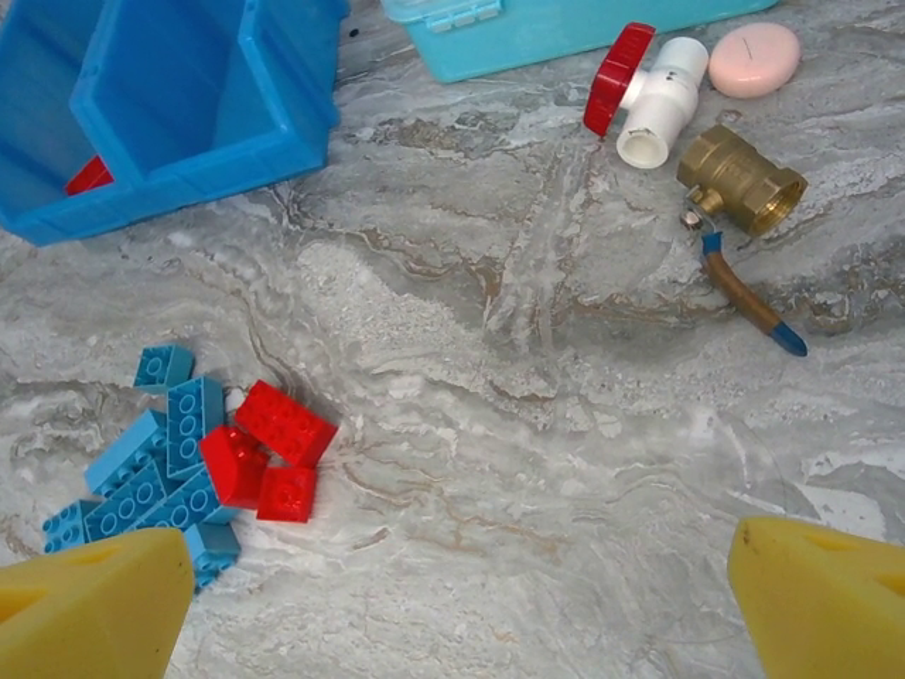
Q1. Along the camera's axes (x forward, y left, z up), how many millimeters is the pink disc from the gripper's fingertips in x, in y, and in z? Make each value positive if it lies on that axis's positive side of the fingertips.
A1. [231, -177, 202]

Q2. Could you work out the 3D offset from the gripper's fingertips to the brass valve? Three numbers please, in millimeters, along the camera axes: x forward, y left, z up.
A2. [192, -147, 118]

